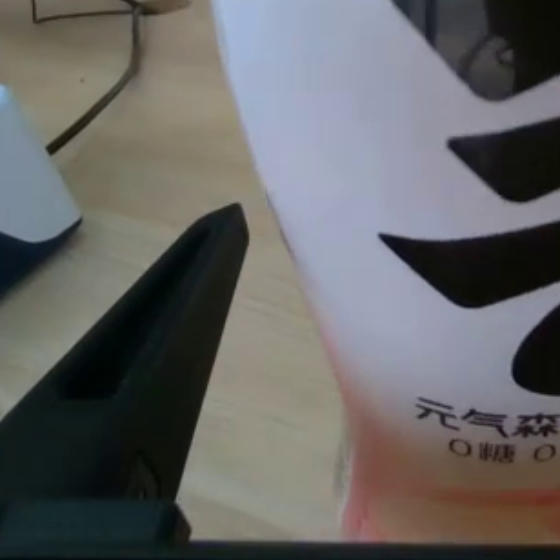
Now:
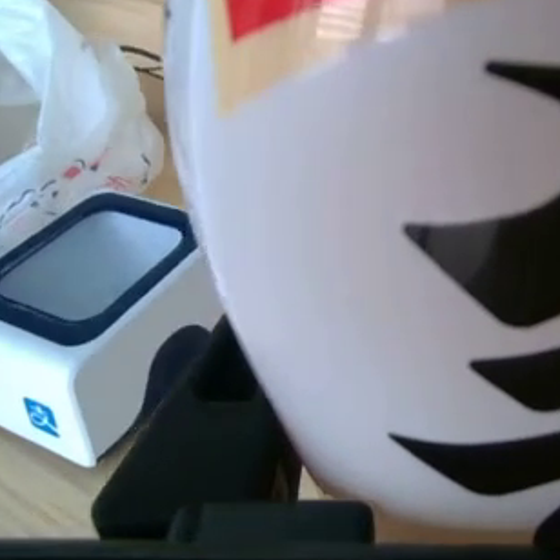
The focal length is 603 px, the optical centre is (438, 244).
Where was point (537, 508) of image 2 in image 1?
moved
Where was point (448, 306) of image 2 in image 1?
moved
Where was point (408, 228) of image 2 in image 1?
moved
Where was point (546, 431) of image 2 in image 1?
moved
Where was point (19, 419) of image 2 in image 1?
out of view
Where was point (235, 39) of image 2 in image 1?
out of view
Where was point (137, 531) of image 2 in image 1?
on the gripper
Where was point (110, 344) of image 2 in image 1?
out of view
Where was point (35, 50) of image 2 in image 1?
out of view
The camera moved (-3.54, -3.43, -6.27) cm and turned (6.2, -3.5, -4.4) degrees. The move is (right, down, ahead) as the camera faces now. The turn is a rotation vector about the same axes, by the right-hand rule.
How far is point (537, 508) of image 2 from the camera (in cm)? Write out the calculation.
Same point in image 1: it moved, so can't triangulate
Depth ≈ 6.8 cm
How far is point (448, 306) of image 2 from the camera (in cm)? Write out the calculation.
Same point in image 1: it moved, so can't triangulate
Depth ≈ 5.4 cm
